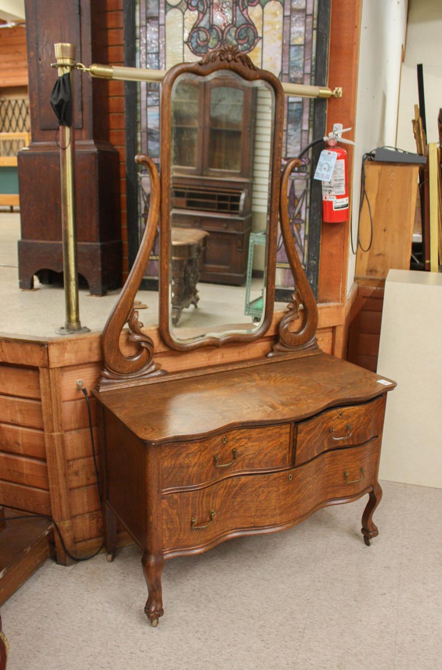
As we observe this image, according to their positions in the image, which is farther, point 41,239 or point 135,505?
point 41,239

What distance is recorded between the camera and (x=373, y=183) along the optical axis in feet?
10.6

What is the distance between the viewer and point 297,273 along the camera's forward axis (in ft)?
8.30

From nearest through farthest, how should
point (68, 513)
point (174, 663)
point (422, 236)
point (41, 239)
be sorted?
point (174, 663), point (68, 513), point (41, 239), point (422, 236)

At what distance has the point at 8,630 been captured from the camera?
6.71ft

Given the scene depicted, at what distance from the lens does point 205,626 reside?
2078 mm

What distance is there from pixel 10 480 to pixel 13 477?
0.10ft

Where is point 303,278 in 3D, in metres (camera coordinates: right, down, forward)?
(0.35, -0.24, 2.55)

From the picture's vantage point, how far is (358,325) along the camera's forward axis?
11.1 ft

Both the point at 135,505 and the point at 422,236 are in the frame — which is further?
the point at 422,236

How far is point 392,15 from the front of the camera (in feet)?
14.3

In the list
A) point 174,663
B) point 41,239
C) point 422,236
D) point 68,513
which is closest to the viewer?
point 174,663

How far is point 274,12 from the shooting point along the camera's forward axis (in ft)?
8.21

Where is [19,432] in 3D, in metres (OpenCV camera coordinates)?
(-0.78, 0.38, 2.33)

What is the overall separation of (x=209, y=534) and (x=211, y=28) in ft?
6.71

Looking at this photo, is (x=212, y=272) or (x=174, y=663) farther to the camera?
(x=212, y=272)

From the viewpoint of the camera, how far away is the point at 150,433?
6.15ft

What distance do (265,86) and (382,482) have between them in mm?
1983

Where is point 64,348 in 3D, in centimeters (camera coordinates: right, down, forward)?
(-56, 5, 216)

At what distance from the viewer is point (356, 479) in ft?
7.98

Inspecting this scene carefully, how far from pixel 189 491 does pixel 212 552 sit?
64 cm

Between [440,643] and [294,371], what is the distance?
110 centimetres

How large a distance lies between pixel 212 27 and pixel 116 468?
1861 millimetres
